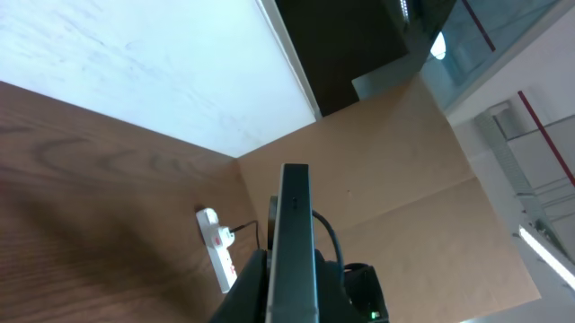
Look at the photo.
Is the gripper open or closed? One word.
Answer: Closed
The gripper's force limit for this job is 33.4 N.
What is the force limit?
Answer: The force limit is 33.4 N.
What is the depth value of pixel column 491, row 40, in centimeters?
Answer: 252 centimeters
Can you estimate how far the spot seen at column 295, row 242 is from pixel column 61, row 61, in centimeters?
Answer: 49 centimeters
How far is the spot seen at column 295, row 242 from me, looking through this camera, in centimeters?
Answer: 8 centimeters
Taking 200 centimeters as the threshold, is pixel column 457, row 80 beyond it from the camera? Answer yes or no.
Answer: yes
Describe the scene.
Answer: A dark gripper part reaches up from the bottom of a strongly distorted wide-angle view. To its left is a brown wood-grain surface with a white power strip and a plug on a black cable, next to a tan panel. A pale surface fills the upper left, and a bright light and red lines show on the right.
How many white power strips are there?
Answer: There is one white power strip.
